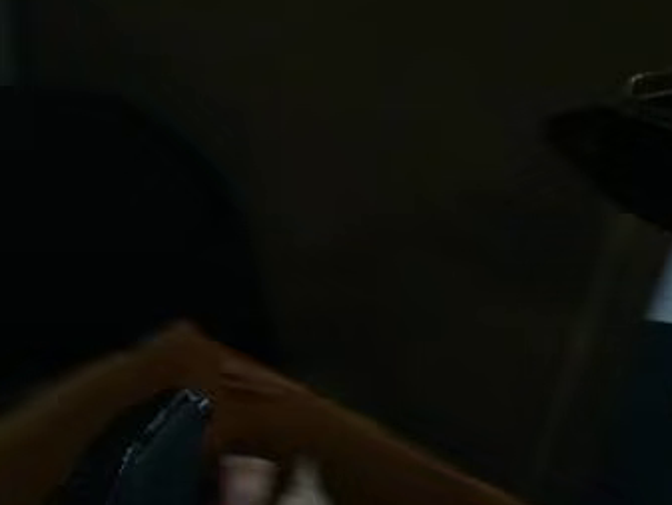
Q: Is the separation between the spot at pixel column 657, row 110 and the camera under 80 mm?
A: no
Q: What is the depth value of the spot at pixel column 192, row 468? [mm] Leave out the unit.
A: 103
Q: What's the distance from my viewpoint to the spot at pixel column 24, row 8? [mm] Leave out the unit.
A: 573
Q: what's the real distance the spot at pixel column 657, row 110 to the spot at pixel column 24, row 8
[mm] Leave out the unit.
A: 507
